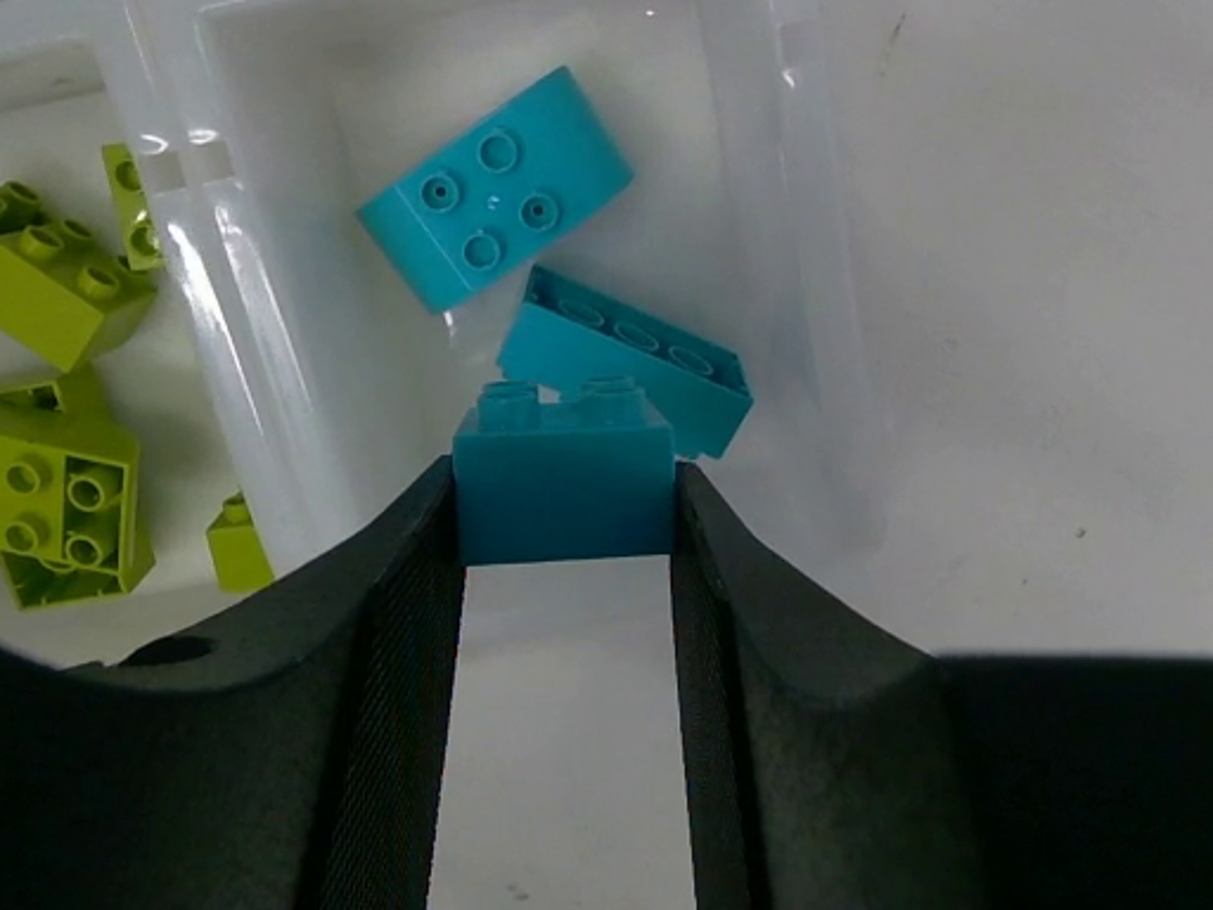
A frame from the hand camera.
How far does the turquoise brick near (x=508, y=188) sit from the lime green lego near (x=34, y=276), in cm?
11.7 cm
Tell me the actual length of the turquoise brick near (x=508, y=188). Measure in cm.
5.9 cm
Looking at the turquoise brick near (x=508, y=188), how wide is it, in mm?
31 mm
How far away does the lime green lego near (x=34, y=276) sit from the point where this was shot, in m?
0.221 m
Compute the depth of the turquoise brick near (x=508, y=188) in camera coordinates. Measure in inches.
8.3 in
